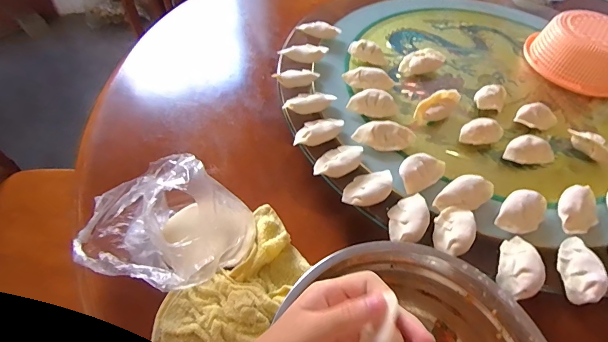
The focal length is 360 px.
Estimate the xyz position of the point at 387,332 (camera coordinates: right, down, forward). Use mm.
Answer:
(52, 101, 223)

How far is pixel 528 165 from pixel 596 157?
0.095 meters

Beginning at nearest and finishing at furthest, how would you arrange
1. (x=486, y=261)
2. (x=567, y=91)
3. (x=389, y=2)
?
(x=486, y=261)
(x=567, y=91)
(x=389, y=2)

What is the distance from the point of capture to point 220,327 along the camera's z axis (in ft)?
1.139

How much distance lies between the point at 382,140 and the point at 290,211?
0.493ft

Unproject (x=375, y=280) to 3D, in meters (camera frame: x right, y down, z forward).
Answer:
(0.050, 0.078, 0.253)

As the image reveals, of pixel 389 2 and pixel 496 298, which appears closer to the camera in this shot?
pixel 496 298

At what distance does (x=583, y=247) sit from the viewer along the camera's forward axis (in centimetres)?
38.4

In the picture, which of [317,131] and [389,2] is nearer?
[317,131]

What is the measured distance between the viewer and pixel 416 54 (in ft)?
1.876

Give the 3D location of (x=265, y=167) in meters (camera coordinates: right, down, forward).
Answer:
(-0.053, -0.005, 0.494)

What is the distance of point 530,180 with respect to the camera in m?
0.459

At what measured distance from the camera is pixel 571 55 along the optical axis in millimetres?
565

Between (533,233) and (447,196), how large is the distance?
10.4 cm

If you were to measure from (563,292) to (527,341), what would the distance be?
0.292ft

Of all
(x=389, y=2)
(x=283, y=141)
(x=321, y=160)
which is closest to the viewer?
(x=321, y=160)

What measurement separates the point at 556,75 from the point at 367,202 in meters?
0.427

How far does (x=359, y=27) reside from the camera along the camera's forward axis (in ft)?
2.138

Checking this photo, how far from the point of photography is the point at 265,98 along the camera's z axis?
1.859ft

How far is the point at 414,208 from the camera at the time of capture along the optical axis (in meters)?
0.398

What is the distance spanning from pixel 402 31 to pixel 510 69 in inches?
7.63

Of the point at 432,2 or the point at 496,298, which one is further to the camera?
the point at 432,2

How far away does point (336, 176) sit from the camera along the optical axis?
430 millimetres
